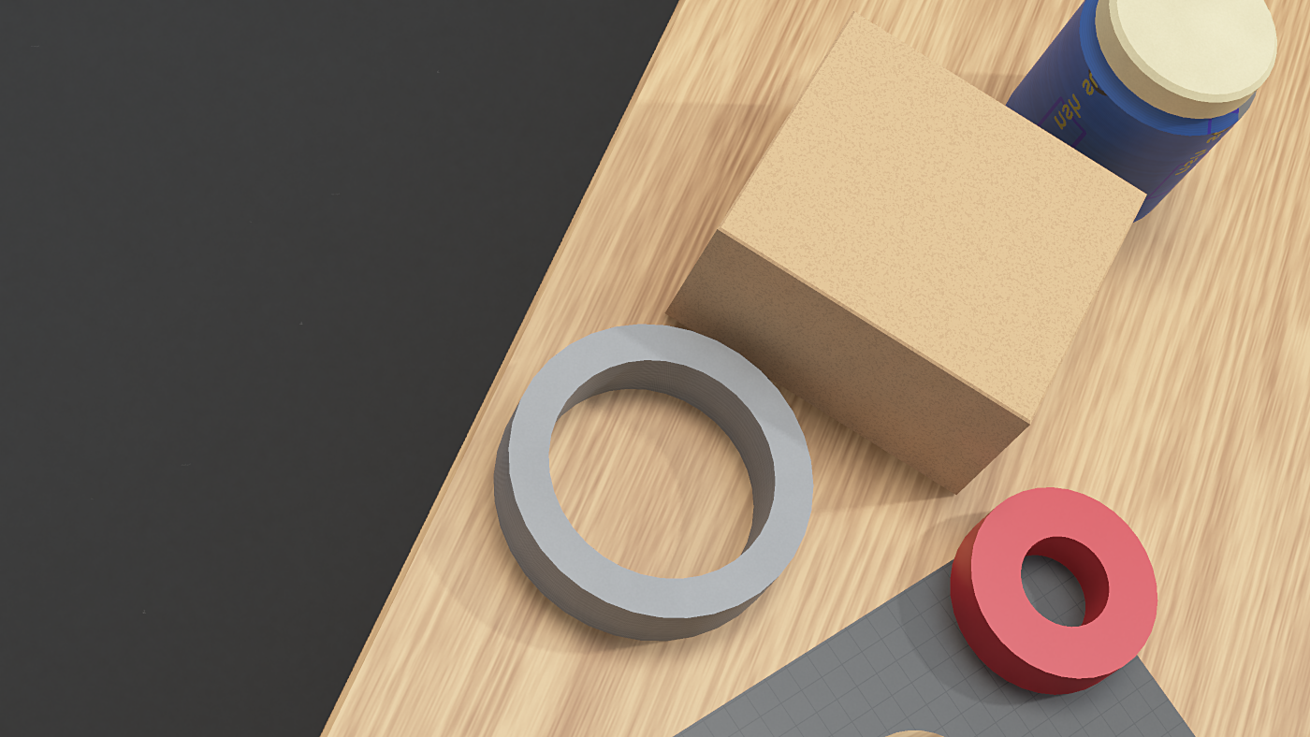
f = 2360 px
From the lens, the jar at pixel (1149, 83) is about 79.4 cm away.
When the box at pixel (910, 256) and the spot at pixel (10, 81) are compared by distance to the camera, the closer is the box at pixel (910, 256).
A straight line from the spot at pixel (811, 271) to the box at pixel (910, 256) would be 3.6 cm long.
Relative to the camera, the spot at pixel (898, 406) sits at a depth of 78.8 cm.
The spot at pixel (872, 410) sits 79.7 cm from the camera.
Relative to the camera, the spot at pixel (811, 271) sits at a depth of 75.9 cm.
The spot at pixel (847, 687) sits 77.5 cm from the camera.
